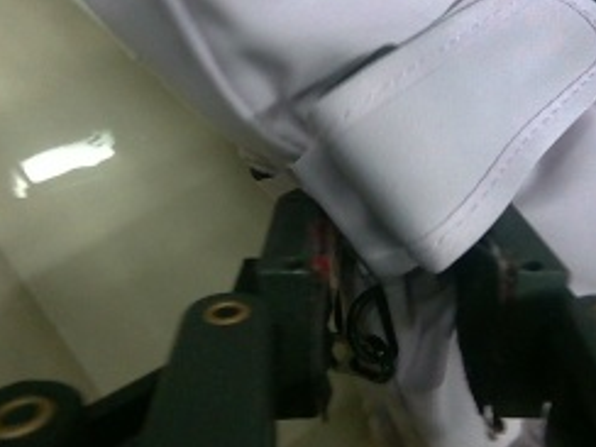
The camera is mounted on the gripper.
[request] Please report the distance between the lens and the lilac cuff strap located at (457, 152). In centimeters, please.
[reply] 8.7cm, roughly.
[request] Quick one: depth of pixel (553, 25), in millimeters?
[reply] It's roughly 99mm from the lens.
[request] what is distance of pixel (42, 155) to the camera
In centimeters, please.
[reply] It's 14.7cm away.
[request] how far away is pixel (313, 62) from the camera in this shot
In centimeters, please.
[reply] Estimated at 8.3cm.
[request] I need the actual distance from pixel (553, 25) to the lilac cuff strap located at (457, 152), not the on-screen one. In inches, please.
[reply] Best guess: 1.5in.
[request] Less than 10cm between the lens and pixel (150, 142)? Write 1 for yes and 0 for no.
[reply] 0
